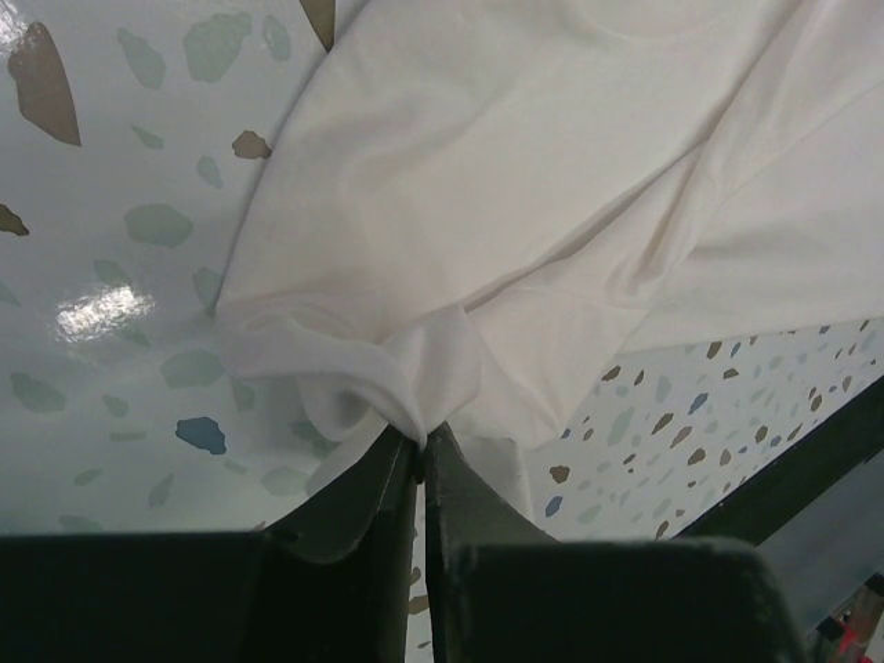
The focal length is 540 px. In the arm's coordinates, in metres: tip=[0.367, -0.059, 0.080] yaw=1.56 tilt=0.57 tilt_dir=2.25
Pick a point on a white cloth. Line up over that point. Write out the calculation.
White cloth: pixel (495, 180)
Where the gripper would land: (351, 331)
Error right in the image ≈ 0.064 m
Error up in the image ≈ 0.047 m
Image right, in the arm's axes = (cos(yaw), sin(yaw)) = (cos(1.56), sin(1.56)) = (0.011, 1.000)
Image up, in the arm's axes = (-sin(yaw), cos(yaw)) = (-1.000, 0.011)
Move = error right × image right + error up × image up = 0.064 × (0.011, 1.000) + 0.047 × (-1.000, 0.011) = (-0.046, 0.065) m
Target = tip + move = (0.367, -0.059) + (-0.046, 0.065) = (0.321, 0.006) m
Length of the move = √((-0.046)² + 0.065²) = 0.080 m
Lined up before the move (within 0.02 m)? 0.080 ≥ 0.02, so no
